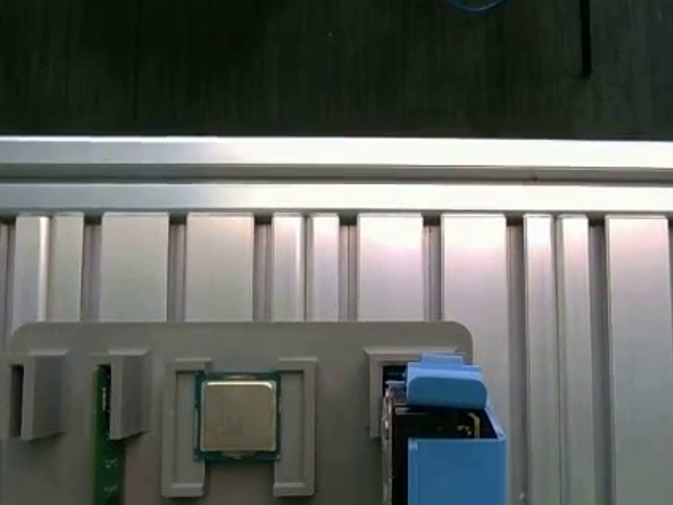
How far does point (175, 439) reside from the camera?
0.884 feet

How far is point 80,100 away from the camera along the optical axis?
119.3cm

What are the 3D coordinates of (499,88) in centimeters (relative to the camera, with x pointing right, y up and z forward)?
(30.1, 30.3, 116.3)

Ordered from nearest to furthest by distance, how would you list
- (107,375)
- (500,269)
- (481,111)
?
(107,375), (500,269), (481,111)

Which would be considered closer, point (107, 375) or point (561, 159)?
point (107, 375)

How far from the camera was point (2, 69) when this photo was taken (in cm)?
121.2

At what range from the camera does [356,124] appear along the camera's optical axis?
1.161 metres

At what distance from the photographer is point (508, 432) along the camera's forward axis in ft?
0.906

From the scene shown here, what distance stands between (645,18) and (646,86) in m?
0.137

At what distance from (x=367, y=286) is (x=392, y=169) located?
0.058 metres

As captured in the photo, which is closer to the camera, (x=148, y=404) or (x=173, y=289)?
(x=148, y=404)

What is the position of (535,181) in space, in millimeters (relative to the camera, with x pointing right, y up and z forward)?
(97, 35, 303)

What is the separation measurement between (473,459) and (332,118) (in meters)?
1.081

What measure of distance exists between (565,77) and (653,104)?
0.173 metres

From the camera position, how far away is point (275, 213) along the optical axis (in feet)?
0.986

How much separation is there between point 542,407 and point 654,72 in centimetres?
109.8

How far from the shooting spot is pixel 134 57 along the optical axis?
3.945 ft

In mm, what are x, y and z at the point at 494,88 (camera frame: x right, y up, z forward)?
(293, 303, 1164)

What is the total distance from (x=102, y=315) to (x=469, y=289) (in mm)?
169

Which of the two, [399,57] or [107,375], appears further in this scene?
[399,57]

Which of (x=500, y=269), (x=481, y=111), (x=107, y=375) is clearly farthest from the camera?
(x=481, y=111)

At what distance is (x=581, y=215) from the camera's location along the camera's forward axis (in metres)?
0.294

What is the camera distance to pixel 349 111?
116.6 centimetres
